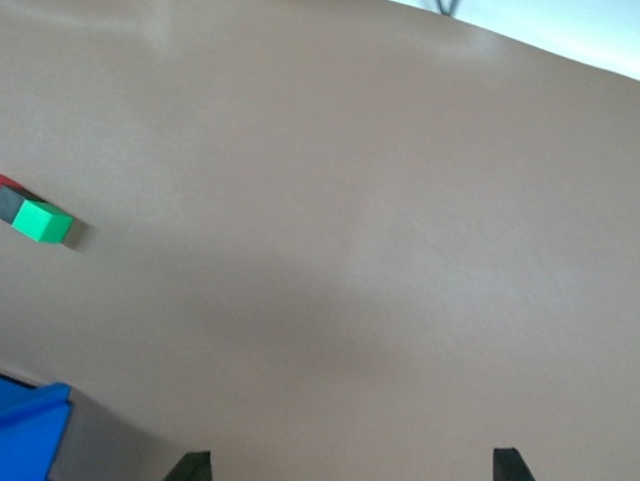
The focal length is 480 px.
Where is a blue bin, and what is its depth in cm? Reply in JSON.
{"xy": [26, 417], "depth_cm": 48.8}
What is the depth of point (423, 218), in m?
0.545
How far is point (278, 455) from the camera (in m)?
0.556
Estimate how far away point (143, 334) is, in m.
0.559
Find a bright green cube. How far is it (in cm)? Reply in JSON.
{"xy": [40, 220], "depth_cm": 52.0}
